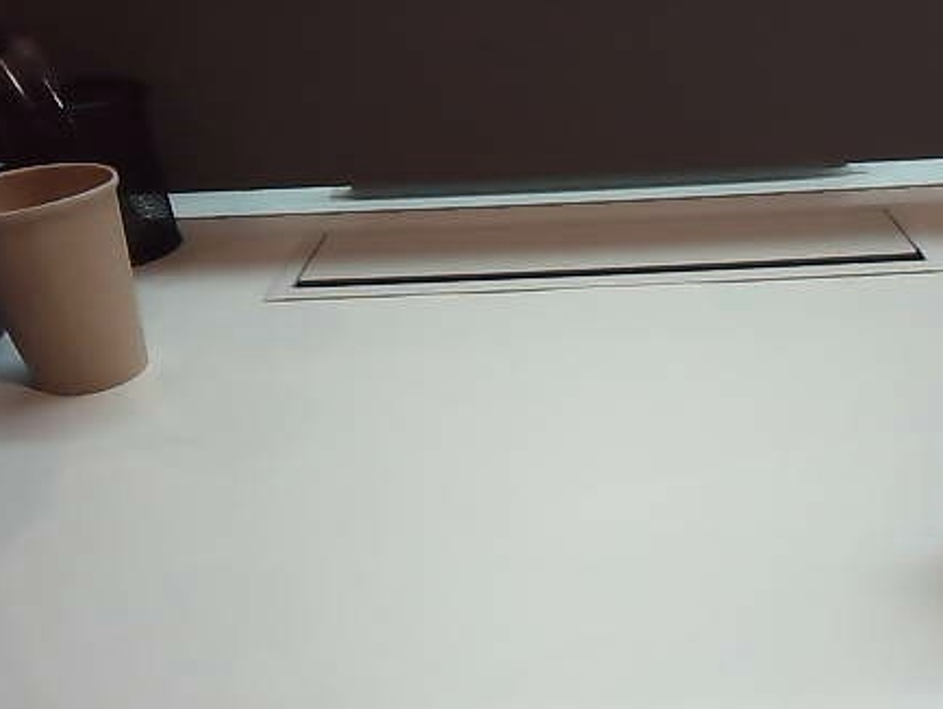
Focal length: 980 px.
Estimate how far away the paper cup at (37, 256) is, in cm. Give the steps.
True size: about 10.8 cm
Edge pixels: (23, 170), (61, 393)
Size in the image = sqrt((61 - 23)^2 + (393 - 170)^2) = 226 px
Distance from the camera = focal length * true size / size in the image = 980 * 10.8 / 226 = 46.8 cm
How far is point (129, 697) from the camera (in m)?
0.31
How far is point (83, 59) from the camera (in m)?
0.64
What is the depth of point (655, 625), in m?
0.32
